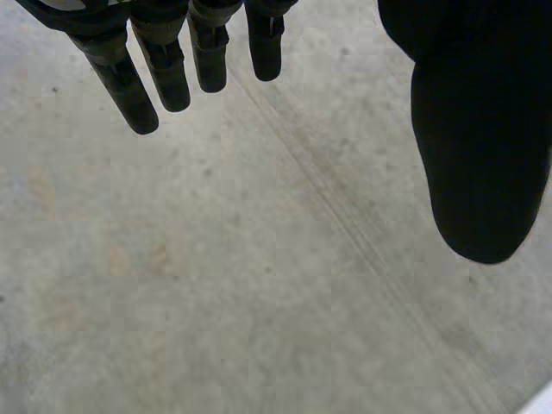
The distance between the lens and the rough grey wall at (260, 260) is 47 centimeters.
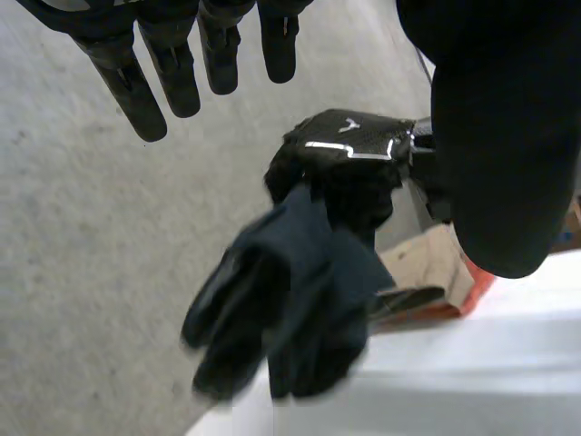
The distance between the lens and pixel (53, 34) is 65 centimeters.
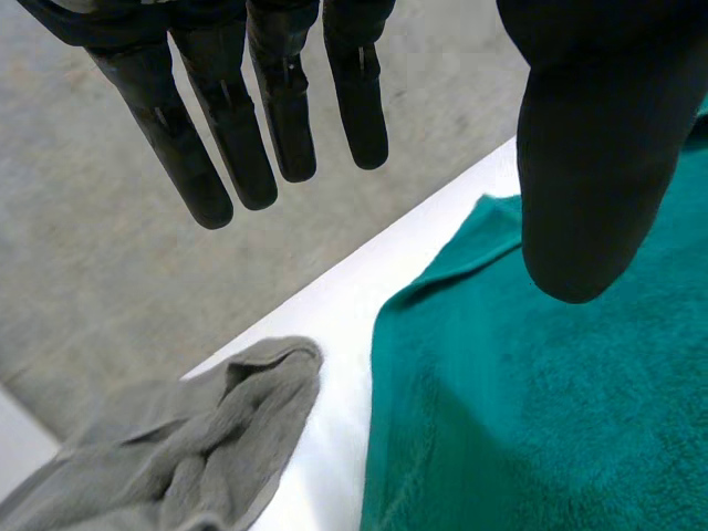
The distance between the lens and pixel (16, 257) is 56 centimeters.
